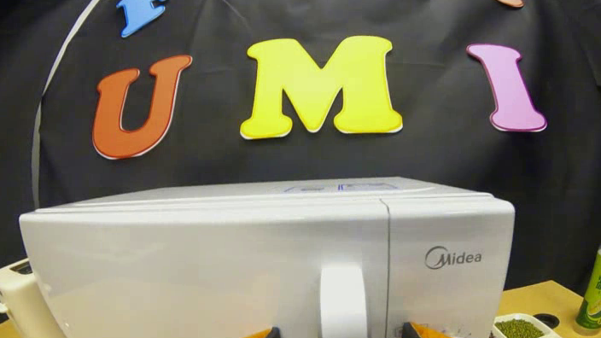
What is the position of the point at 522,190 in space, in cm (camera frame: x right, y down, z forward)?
(49.6, 3.4, 46.8)

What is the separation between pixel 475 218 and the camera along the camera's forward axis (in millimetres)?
106

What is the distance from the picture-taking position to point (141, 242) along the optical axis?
123 millimetres

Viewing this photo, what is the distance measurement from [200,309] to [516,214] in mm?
639

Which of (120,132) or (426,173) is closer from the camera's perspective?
(426,173)

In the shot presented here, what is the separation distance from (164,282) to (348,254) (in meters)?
0.10

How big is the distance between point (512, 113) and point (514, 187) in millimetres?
200

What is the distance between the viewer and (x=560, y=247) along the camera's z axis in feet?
1.40

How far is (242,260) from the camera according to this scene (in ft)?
0.38

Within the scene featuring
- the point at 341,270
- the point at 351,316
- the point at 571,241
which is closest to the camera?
the point at 351,316

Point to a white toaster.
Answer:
[28, 314]

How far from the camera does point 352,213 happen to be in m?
0.11

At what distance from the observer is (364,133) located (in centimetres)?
54.8

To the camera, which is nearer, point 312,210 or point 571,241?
point 312,210

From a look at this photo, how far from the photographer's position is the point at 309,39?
59.0 centimetres

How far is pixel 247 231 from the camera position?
4.60 inches

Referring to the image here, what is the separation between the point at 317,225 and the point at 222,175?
495 millimetres

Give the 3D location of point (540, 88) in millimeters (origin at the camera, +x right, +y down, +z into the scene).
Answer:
(594, -280, 475)
